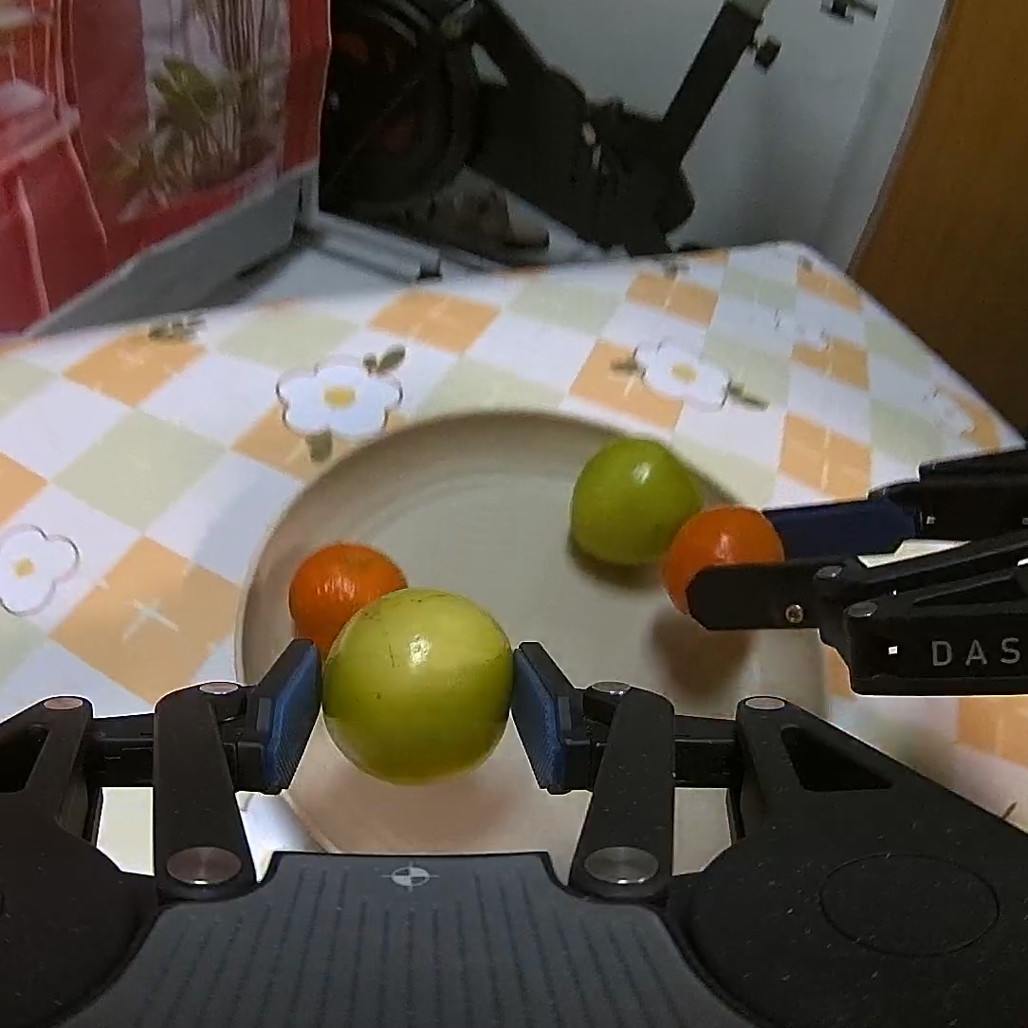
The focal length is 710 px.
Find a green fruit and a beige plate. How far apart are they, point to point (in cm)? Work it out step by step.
Green fruit: pixel (417, 671), depth ≈ 13.6 cm
Beige plate: pixel (465, 501), depth ≈ 27.3 cm
Offset across the image ≈ 3.7 cm
Depth offset = 27.3 - 13.6 = 13.7 cm
Total distance = √(offset across the image² + depth offset²) = √(3.7² + 13.7²) = 14.2 cm
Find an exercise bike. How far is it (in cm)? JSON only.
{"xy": [413, 116], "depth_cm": 112.7}
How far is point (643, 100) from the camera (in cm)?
115.1
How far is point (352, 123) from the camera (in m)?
1.18
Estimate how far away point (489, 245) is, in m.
1.34
